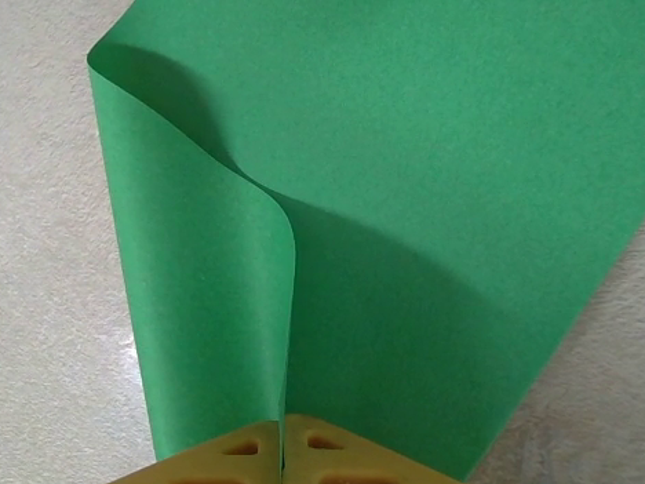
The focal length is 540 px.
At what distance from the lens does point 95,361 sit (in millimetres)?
108

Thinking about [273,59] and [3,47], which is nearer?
[273,59]

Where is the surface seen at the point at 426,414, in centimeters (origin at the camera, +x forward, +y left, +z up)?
(8.7, -1.6, -2.7)

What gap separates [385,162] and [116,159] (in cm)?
5.3

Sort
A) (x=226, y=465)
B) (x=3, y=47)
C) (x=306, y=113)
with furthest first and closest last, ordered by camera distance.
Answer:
(x=3, y=47) → (x=306, y=113) → (x=226, y=465)

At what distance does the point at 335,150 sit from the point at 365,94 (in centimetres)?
1.0

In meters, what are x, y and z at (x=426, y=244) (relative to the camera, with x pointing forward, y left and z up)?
(0.087, -0.016, 0.000)

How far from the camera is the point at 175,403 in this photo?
10.0cm

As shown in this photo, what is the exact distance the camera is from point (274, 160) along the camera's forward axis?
0.096 metres

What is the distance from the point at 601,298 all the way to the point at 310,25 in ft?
0.209

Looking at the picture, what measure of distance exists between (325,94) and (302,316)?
0.038m

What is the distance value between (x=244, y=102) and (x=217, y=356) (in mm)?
46

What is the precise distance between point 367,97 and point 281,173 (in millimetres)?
19

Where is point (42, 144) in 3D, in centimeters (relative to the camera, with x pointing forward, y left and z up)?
(11.5, 6.2, 2.2)

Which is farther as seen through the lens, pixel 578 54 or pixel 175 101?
pixel 175 101

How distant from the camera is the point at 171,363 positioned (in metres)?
0.100

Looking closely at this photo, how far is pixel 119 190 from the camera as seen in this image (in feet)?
0.342

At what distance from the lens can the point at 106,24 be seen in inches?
4.35

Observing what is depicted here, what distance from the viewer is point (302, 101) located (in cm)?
9.4

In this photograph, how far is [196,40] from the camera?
0.102 meters

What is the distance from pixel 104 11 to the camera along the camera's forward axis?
0.111 m

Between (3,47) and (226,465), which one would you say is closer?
(226,465)

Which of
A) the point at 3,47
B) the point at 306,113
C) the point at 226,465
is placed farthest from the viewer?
the point at 3,47
